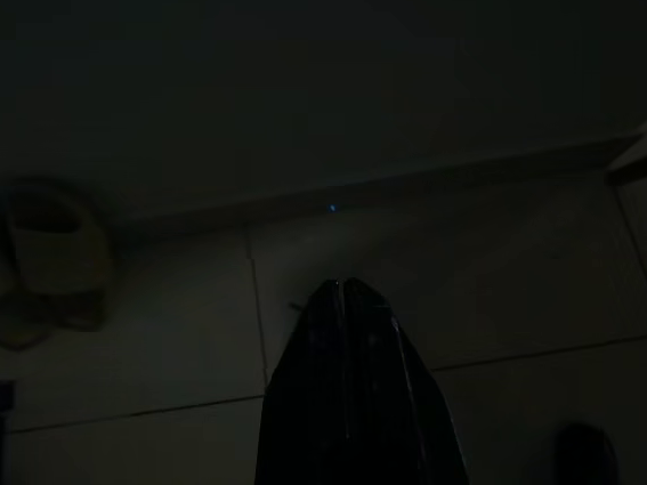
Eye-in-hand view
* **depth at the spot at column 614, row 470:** 24 inches.
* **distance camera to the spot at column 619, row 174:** 29 inches.
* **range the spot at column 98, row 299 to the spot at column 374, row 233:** 17 inches.
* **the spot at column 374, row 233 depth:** 30 inches.
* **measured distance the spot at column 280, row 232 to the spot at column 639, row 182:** 24 inches.
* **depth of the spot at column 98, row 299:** 26 inches.
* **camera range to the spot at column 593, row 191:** 30 inches.
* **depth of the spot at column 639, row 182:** 30 inches.
